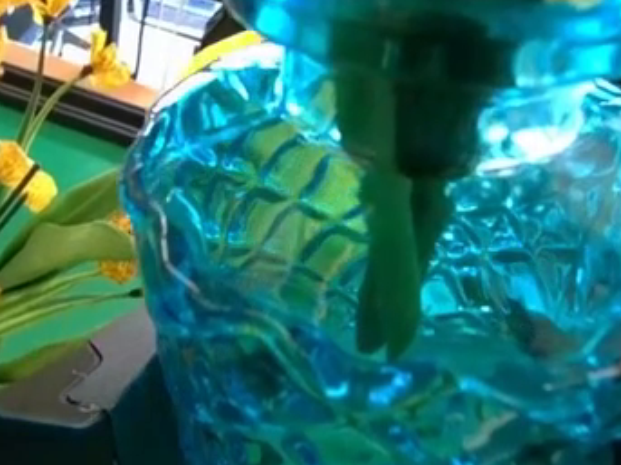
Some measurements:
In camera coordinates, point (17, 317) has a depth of 19 cm.
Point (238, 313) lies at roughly 6 cm from the camera.
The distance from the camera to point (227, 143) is 7 cm.
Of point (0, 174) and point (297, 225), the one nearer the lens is point (297, 225).
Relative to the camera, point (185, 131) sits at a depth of 7 cm.
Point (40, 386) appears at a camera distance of 7 cm.
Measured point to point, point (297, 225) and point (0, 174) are 17 cm apart.
